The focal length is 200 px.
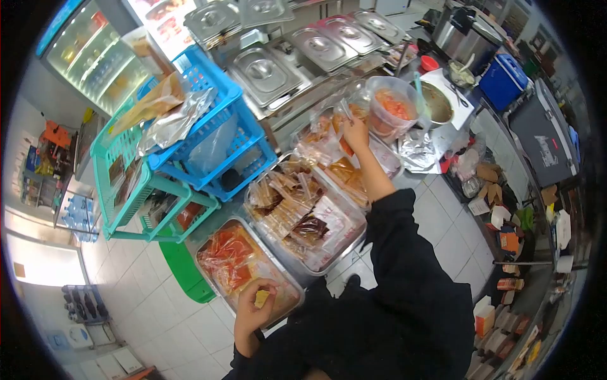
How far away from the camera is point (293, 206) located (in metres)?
0.494

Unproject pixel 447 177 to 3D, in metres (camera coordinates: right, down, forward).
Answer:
(1.201, -0.095, 1.261)

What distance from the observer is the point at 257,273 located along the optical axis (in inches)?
20.03

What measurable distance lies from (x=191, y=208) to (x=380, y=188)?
0.537 m

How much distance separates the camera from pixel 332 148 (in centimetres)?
58.4

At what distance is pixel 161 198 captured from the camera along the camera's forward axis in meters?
0.415

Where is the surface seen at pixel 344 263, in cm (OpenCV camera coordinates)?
(30.1, 51.1, 125.6)

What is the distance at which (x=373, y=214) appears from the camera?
359 millimetres

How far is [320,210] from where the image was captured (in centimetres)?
53.8

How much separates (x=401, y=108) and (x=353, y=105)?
19.1 cm

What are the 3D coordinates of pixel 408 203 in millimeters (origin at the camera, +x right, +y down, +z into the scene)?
(216, 29, 351)

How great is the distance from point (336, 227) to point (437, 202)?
130.6 centimetres

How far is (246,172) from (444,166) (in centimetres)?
144.3

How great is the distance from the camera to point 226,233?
0.522 metres

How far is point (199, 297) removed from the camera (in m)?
0.671

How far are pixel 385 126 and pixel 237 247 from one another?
20.68 inches

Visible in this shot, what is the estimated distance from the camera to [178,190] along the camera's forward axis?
0.351 meters

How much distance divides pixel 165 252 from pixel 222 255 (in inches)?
19.18
